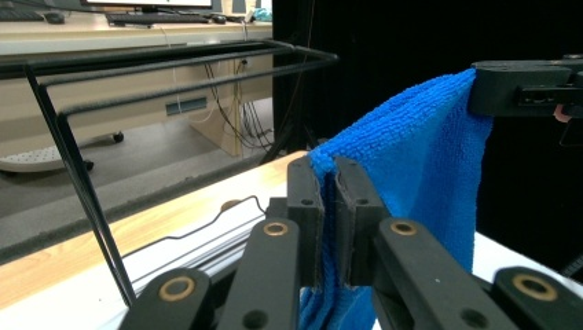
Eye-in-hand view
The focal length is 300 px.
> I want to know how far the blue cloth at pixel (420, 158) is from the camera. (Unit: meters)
roughly 0.148 meters
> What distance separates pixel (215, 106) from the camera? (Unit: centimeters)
roughly 156.5 centimeters
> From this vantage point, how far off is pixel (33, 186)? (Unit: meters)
roughly 1.442 meters
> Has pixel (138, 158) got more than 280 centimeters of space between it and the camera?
no
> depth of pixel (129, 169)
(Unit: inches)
roughly 63.5 inches
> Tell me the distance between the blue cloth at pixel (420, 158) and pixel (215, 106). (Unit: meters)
roughly 1.523 meters
